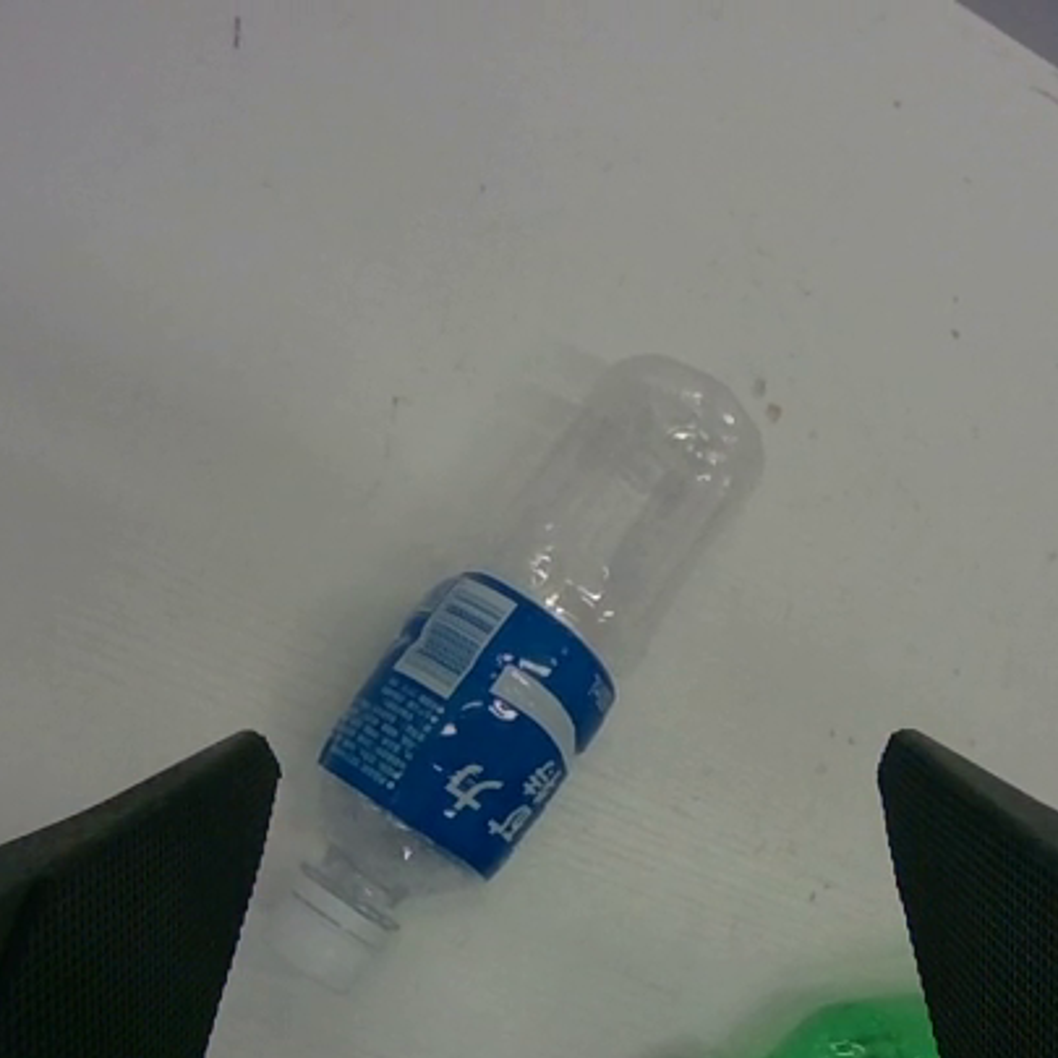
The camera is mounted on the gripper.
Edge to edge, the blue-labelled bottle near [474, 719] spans 6.1cm.
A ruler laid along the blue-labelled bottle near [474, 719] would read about 20.8cm.
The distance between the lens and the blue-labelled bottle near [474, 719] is 27.2cm.
